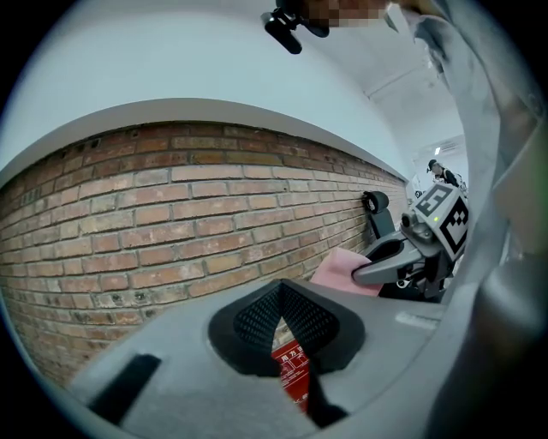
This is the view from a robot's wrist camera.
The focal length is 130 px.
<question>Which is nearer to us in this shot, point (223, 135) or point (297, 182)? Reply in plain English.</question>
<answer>It looks like point (223, 135) is nearer.</answer>
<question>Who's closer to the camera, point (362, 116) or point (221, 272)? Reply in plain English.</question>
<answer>Point (221, 272) is nearer the lens.</answer>
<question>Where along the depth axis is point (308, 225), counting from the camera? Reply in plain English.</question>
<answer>About 56.0 centimetres from the camera.</answer>
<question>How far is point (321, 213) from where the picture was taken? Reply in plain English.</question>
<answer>I'd say 60.9 centimetres.</answer>
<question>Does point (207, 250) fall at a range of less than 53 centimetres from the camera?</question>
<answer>yes</answer>
